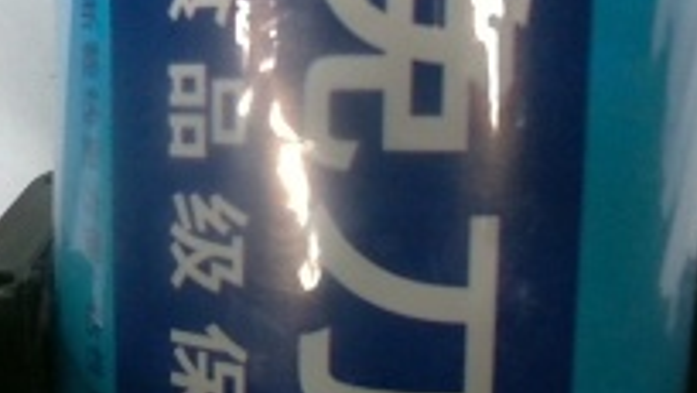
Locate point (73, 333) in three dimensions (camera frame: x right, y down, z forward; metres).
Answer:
(-0.026, 0.013, 0.067)

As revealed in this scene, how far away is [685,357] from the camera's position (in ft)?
0.25

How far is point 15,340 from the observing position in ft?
0.22

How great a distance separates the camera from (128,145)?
59mm

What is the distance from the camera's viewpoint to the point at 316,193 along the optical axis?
56mm

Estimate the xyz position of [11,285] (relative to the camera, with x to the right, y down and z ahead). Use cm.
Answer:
(-3.3, 0.9, 6.9)

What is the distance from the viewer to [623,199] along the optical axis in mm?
61

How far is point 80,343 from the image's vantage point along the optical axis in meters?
0.07

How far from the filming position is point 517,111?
5.6 centimetres

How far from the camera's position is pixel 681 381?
0.246 ft

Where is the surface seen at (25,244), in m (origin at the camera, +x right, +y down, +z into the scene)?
(-0.035, 0.005, 0.076)

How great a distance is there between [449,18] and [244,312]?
27 mm

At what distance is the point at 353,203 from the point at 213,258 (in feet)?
0.04

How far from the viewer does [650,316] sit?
6.6cm

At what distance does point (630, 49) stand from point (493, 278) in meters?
0.02

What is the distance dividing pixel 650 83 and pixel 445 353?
26 mm

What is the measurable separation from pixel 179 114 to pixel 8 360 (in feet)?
0.10
